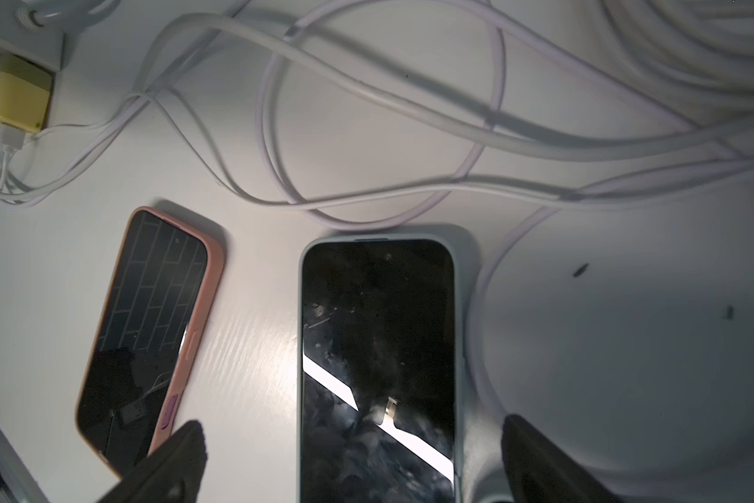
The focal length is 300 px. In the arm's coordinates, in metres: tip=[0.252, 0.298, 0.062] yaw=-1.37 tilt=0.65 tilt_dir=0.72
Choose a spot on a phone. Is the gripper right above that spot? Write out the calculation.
Phone: pixel (378, 305)
Spot straight below the gripper: (381, 387)
Offset right in the picture ≈ -0.001 m
Offset up in the picture ≈ 0.034 m
Picture right, in the arm's axes = (cos(yaw), sin(yaw)) = (cos(-1.37), sin(-1.37)) = (0.199, -0.980)
Picture up, in the arm's axes = (-sin(yaw), cos(yaw)) = (0.980, 0.199)
Move = offset right * picture right + offset up * picture up = -0.001 * (0.199, -0.980) + 0.034 * (0.980, 0.199) = (0.033, 0.008) m
Target = tip + move = (0.252, 0.298) + (0.033, 0.008) = (0.285, 0.306) m
Length of the move = sqrt(0.033^2 + 0.008^2) = 0.034 m
Lined up (within 0.02 m)? 0.034 >= 0.02, so no
